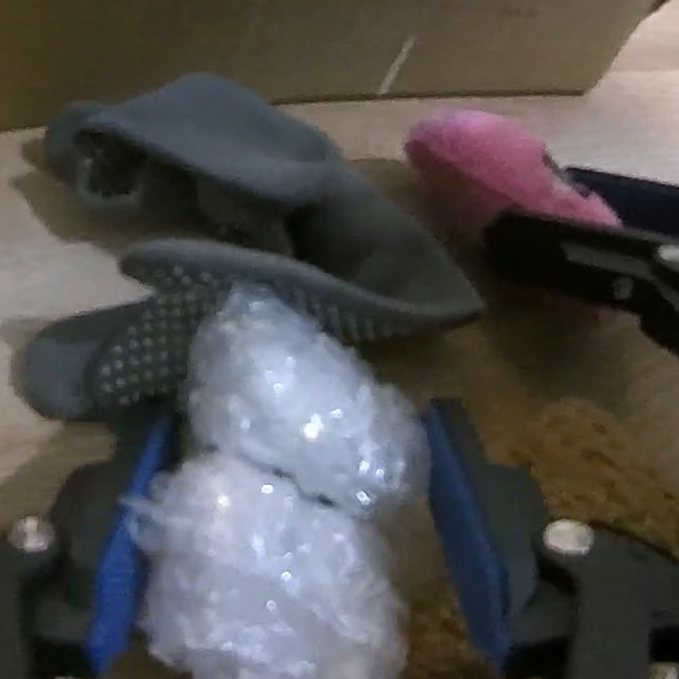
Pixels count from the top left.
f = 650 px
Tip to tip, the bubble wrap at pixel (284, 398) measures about 4.5 centimeters.
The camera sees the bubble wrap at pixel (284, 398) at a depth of 10.3 centimeters.
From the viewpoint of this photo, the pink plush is 15.7 centimeters away.
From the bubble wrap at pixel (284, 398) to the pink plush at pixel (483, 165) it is 8.7 centimeters.
